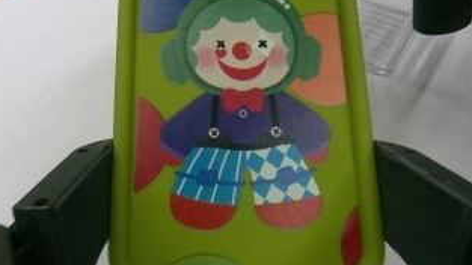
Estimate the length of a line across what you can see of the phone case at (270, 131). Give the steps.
True size: about 6.9 cm
Edges: (115, 131), (370, 131)
Apparent size = 370 - 115 = 255 px
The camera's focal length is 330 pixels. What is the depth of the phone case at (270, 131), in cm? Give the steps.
Distance from the camera = focal length * true size / apparent size = 330 * 6.9 / 255 = 8.9 cm
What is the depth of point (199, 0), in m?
0.095
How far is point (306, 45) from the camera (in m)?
0.094
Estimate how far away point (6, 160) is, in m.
0.210
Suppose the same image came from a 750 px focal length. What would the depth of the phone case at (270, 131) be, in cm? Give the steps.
Distance from the camera = focal length * true size / apparent size = 750 * 6.9 / 255 = 20.3 cm
